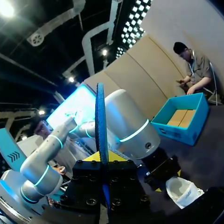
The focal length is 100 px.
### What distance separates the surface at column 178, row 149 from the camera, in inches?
Maybe 18.1 in.

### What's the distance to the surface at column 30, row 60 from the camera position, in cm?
257.0 cm, roughly.

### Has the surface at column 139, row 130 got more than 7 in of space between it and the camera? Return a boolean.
True

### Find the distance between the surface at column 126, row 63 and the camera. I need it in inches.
89.0 in or so.

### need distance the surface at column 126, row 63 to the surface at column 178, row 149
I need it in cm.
That's roughly 231.6 cm.

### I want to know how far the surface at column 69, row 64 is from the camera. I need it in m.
The surface at column 69, row 64 sits about 4.694 m away.

